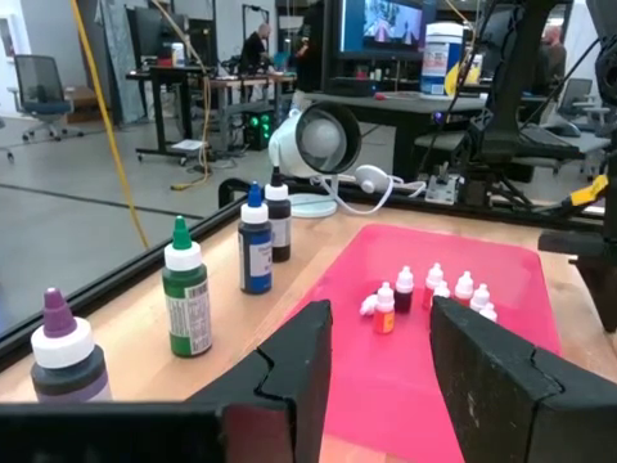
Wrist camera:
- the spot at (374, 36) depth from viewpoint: 122.7 cm.
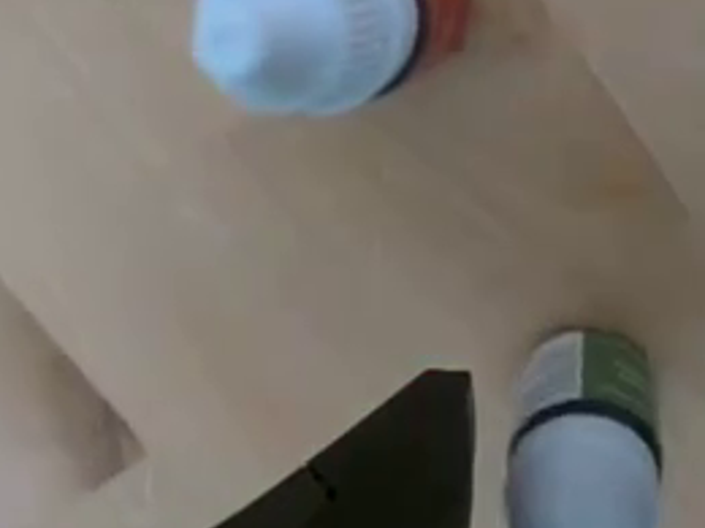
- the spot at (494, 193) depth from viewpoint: 11.8 cm.
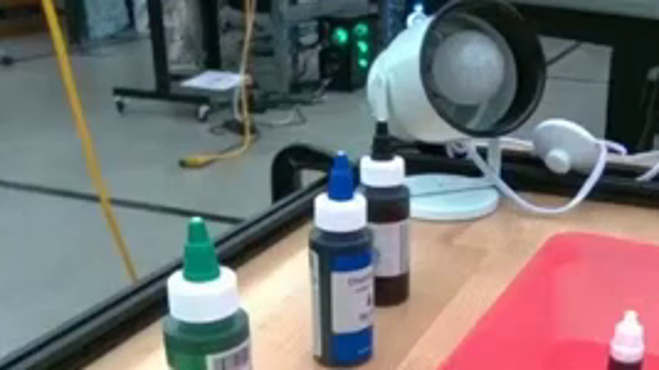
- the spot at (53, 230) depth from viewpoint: 293.8 cm.
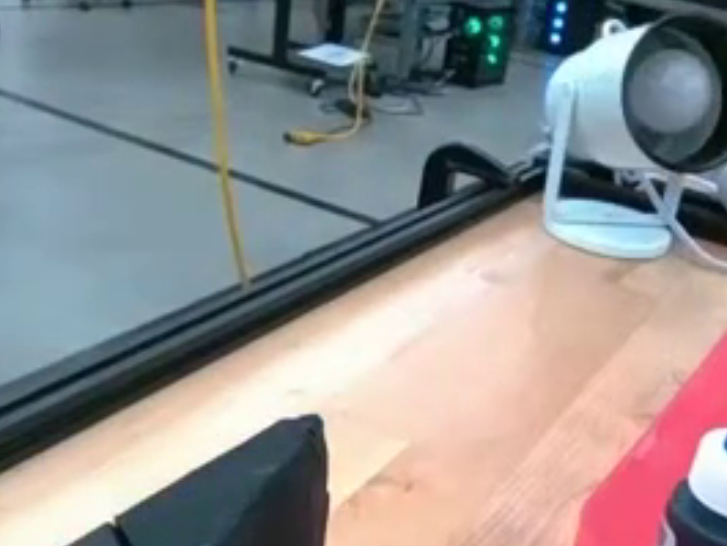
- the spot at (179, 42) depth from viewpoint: 493.8 cm.
